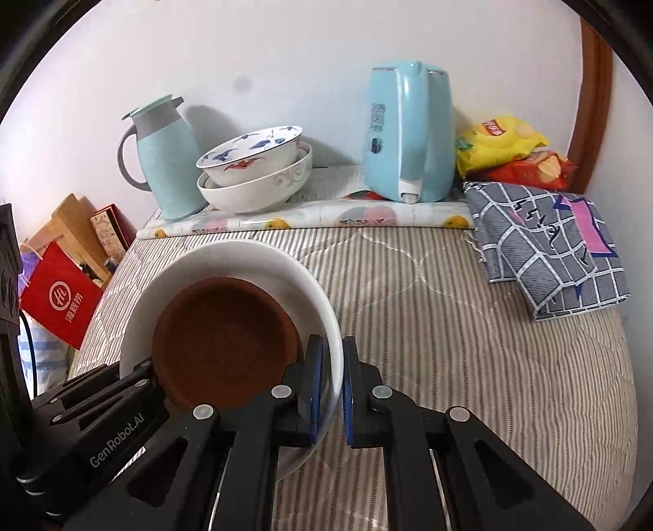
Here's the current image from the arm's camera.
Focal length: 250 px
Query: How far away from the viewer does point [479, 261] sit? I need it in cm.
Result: 27.6 centimetres
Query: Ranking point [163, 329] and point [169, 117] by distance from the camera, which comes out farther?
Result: point [169, 117]
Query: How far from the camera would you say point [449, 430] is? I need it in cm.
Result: 5.9 centimetres
